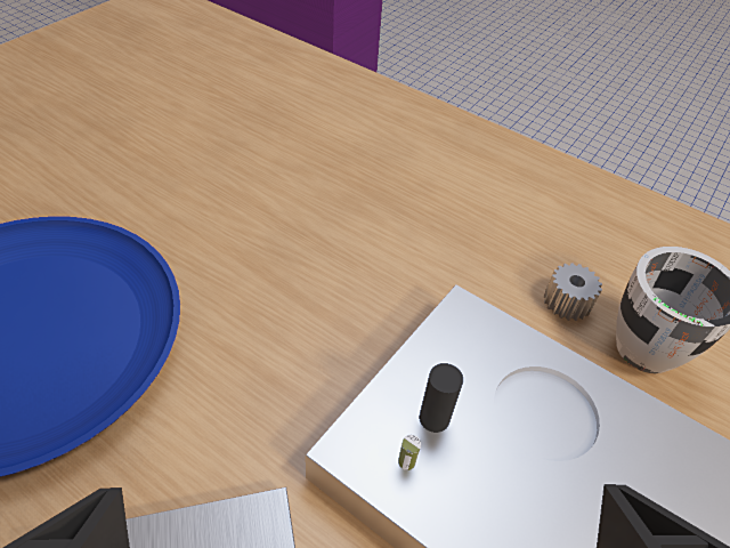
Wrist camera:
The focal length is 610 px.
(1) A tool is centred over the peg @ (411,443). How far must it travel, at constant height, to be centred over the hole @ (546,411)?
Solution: 6.9 cm
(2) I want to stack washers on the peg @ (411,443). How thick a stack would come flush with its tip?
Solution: 1.7 cm
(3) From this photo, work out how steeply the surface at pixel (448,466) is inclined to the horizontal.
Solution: 0 deg
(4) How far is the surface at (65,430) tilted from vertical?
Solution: 69 deg
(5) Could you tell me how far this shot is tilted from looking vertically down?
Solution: 42 deg
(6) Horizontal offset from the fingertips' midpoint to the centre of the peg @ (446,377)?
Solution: 10.3 cm
